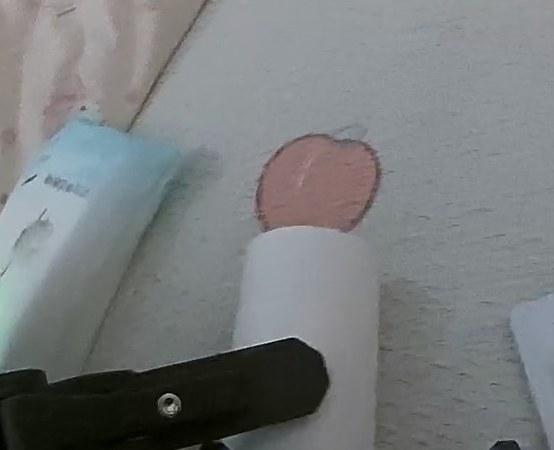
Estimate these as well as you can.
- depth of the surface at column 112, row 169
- 7.9 inches
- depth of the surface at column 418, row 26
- 7.1 inches
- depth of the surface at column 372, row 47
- 7.2 inches
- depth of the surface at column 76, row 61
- 10.2 inches
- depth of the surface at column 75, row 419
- 3.3 inches
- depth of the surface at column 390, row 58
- 6.9 inches
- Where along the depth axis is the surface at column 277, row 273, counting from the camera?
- 5.1 inches
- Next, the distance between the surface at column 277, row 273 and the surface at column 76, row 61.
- 7.9 inches
